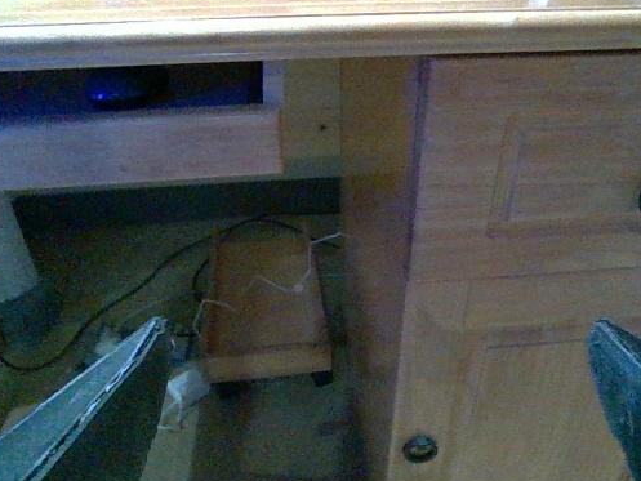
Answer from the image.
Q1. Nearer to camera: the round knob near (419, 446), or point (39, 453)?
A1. point (39, 453)

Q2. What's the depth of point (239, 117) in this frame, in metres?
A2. 0.350 meters

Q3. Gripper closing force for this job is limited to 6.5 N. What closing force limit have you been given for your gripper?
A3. My gripper's closing force is limited to 6.5 N.

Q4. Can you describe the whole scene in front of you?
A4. I'm looking at a wooden desk with a cabinet on the right and an open space underneath on the left. In that dim space there is a low wooden stand on the floor, with dark and white cables around it. Parts of my gripper show at the lower left and right edges.

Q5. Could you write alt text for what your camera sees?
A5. A wooden desk with a cabinet on the right and a low wooden stand with loose cables in the dim space beneath it.

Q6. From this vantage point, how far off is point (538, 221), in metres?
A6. 0.418 meters

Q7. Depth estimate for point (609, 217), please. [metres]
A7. 0.419 meters

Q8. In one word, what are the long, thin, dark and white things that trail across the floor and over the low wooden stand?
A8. Cables

